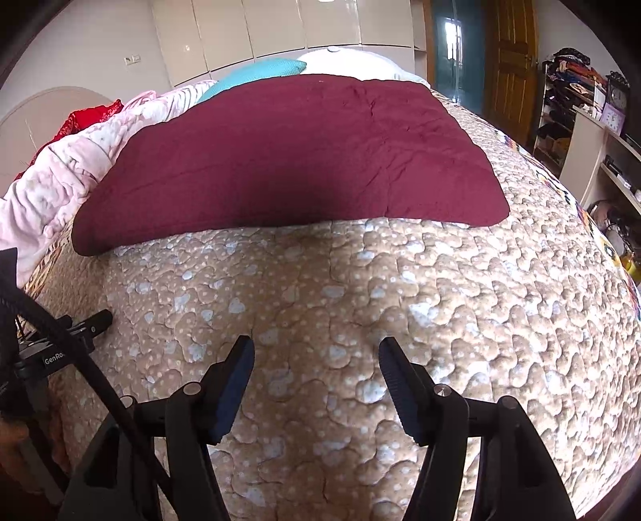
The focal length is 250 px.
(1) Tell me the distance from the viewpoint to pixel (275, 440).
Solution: approx. 10.3 cm
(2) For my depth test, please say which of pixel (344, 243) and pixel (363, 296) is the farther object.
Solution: pixel (344, 243)
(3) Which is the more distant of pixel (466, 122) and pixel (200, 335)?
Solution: pixel (466, 122)
